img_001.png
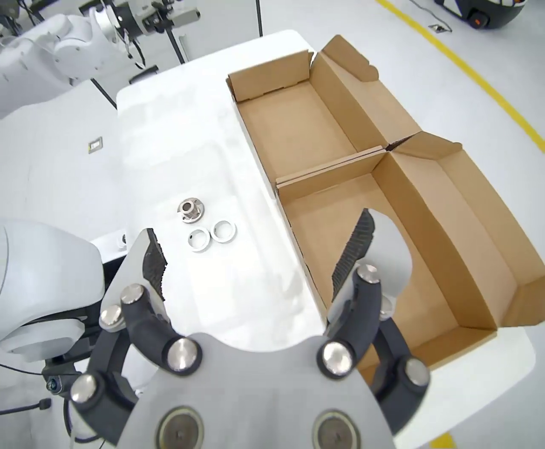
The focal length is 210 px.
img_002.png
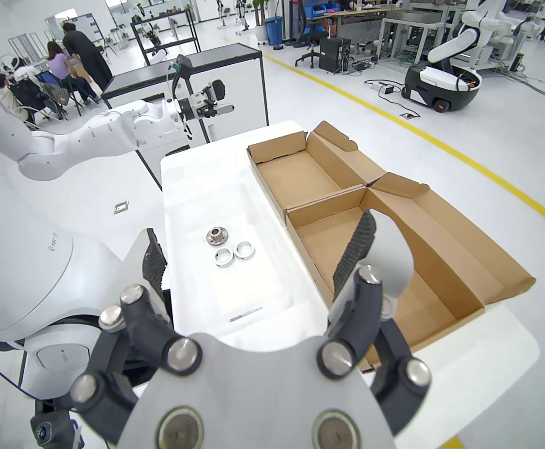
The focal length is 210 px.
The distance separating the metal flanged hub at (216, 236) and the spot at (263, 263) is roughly 13 centimetres.
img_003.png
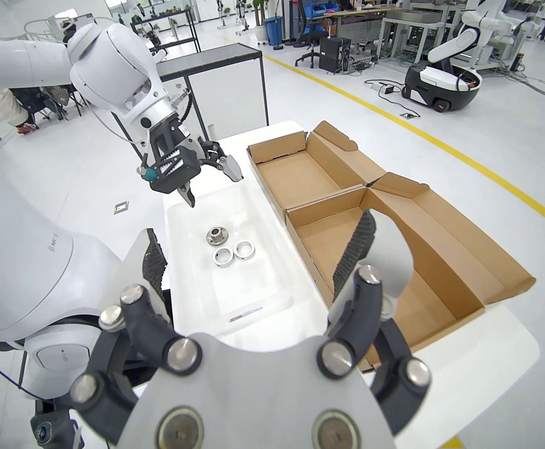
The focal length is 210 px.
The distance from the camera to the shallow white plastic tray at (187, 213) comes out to 60 centimetres.
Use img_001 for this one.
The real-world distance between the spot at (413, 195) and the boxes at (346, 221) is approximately 12 centimetres.
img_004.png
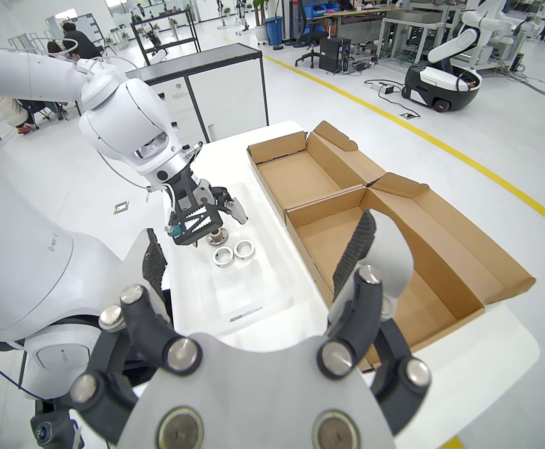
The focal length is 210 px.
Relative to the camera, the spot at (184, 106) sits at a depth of 99 centimetres.
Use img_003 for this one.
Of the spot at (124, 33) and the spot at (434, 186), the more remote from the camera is the spot at (434, 186).
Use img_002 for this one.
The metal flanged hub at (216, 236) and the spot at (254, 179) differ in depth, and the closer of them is the metal flanged hub at (216, 236).
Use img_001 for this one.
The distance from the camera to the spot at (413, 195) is 34 centimetres.
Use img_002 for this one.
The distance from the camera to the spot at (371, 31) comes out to 329 centimetres.
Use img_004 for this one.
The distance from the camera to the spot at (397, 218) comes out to 43 centimetres.
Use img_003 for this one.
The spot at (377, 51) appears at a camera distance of 351 centimetres.
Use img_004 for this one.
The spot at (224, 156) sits 77 centimetres from the camera.
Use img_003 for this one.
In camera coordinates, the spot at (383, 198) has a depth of 48 centimetres.
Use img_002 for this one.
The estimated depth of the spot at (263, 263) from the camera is 47 centimetres.
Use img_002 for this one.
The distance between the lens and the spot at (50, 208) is 184 centimetres.
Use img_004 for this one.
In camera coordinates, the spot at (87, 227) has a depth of 159 centimetres.
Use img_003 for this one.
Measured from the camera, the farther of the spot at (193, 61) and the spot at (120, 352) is the spot at (193, 61).
